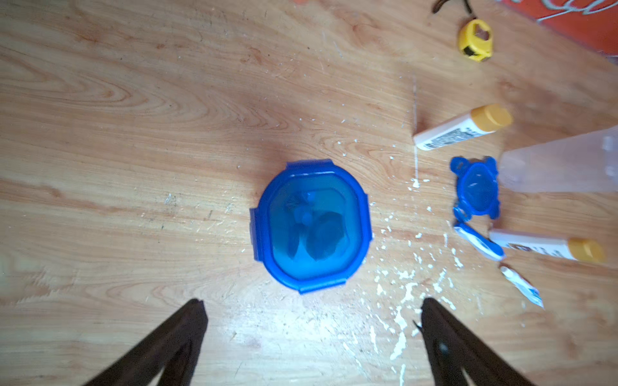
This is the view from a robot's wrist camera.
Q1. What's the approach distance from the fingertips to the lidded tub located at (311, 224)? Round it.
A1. about 0.06 m

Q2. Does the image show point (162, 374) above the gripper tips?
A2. no

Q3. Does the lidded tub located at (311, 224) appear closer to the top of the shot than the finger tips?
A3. yes

